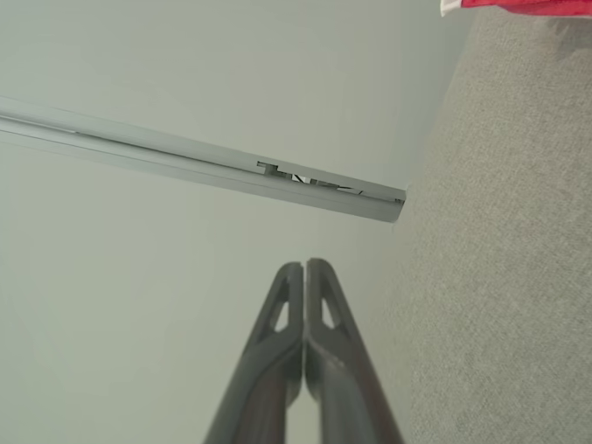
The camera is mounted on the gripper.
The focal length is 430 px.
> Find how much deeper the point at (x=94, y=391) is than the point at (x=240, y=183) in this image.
about 159 mm
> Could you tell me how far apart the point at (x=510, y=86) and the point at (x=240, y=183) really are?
about 529 mm
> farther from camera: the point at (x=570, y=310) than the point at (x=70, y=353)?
no
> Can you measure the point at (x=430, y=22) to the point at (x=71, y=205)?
about 655 mm
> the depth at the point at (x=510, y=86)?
about 270 mm
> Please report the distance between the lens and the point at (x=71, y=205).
about 745 mm
